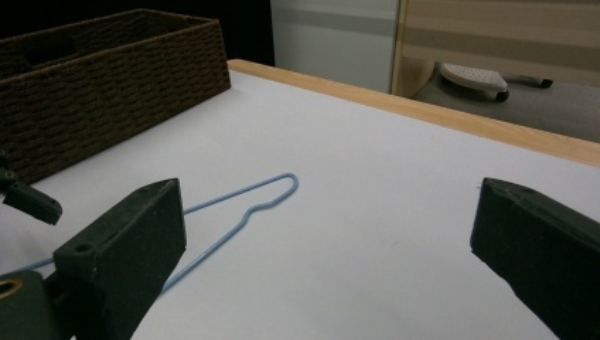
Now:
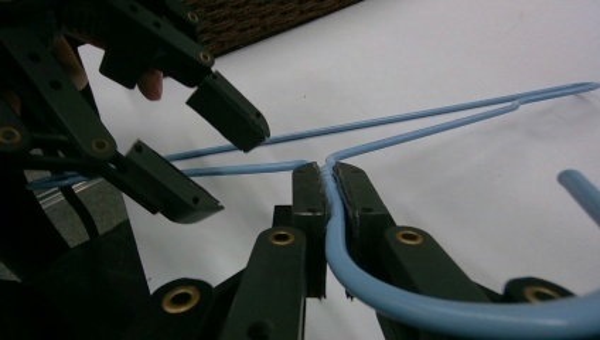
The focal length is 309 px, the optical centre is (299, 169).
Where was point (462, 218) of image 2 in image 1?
[210, 273]
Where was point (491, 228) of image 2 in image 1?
[224, 276]
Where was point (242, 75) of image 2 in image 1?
[83, 185]
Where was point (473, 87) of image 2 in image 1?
[244, 178]
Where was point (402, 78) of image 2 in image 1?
[202, 176]
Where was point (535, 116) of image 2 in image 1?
[271, 196]
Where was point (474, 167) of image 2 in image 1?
[227, 238]
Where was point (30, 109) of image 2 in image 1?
out of view
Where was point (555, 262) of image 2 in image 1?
[250, 289]
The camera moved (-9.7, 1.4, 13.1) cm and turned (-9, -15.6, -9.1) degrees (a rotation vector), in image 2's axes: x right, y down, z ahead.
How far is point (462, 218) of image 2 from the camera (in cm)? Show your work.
Same point in image 1: (210, 273)
Lens distortion: small
Without the rotation = (210, 273) rotated by (9, 15.6, 9.1) degrees = (288, 210)
Shift in x = 288 - 462 = -174 px
Pixels from centre = 288 - 299 = -11 px
Depth = (focal length * move right - pixels from centre * move ahead) / shift = (309 * (-9.7) - (-11) * 13.1) / (-174) = (-2997.3 - (-144.1)) / (-174) = -2853.2 / (-174) = 16.4 cm
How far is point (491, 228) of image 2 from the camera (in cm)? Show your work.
Same point in image 1: (224, 276)
Lens distortion: small
Without the rotation = (224, 276) rotated by (9, 15.6, 9.1) degrees = (299, 216)
Shift in x = 299 - 491 = -192 px
Pixels from centre = 299 - 299 = 0 px
Depth = (focal length * move right - pixels from centre * move ahead) / shift = (309 * (-9.7) - 0 * 13.1) / (-192) = (-2997.3 - 0) / (-192) = -2997.3 / (-192) = 15.6 cm
